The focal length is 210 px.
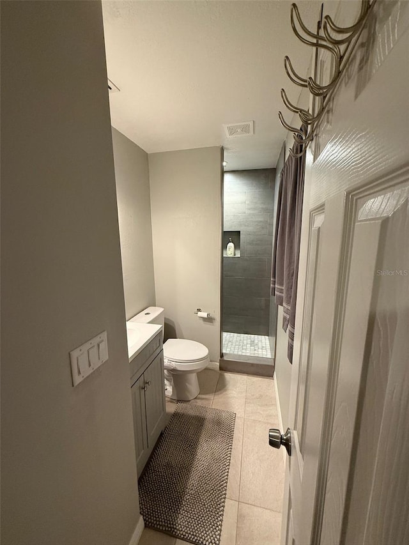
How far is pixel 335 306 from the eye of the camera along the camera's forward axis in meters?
0.36

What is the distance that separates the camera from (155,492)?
4.13 feet

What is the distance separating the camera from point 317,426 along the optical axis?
0.43m

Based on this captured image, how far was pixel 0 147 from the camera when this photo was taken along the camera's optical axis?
43cm

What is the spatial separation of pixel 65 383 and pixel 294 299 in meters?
1.05

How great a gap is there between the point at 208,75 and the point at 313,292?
1332mm

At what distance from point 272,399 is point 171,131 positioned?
8.32 ft

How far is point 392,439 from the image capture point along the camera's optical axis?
0.20 metres

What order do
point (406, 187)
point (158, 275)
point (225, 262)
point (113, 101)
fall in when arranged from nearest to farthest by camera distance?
point (406, 187)
point (113, 101)
point (158, 275)
point (225, 262)

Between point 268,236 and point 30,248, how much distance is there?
2.72 m

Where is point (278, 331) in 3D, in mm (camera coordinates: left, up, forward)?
(-676, -539, 1930)

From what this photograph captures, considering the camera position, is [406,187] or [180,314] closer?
[406,187]

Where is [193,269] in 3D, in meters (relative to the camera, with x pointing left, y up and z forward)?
(0.12, 0.03, 2.33)

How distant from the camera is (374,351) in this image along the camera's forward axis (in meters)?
0.25

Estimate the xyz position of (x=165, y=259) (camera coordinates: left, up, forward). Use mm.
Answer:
(435, 151, 2393)

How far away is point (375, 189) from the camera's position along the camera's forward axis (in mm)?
261

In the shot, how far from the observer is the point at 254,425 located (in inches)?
67.3

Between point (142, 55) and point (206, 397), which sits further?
point (206, 397)

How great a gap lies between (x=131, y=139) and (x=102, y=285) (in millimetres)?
1729

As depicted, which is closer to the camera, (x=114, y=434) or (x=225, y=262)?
(x=114, y=434)

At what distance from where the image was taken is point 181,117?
1583mm

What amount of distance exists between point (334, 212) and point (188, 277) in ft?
6.64

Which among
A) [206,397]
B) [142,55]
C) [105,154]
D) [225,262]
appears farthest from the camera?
[225,262]
